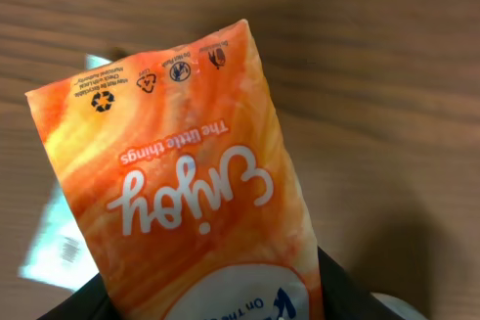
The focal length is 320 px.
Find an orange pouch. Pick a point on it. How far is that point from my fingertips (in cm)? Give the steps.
Where the fingertips would meet: pixel (218, 257), depth ≈ 9.5 cm
Orange pouch: pixel (158, 125), depth ≈ 6.7 cm
Forward = object depth − fingertip depth = 6.7 − 9.5 = -2.8 cm
Right of the fingertips ≈ -1.2 cm
Down from the fingertips ≈ -3.8 cm
Total distance = √(forward² + right² + down²) = √((-2.8)² + (-1.2)² + (-3.8)²) = 4.9 cm
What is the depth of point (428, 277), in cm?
18.0
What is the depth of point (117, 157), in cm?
6.6
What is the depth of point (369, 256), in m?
0.182
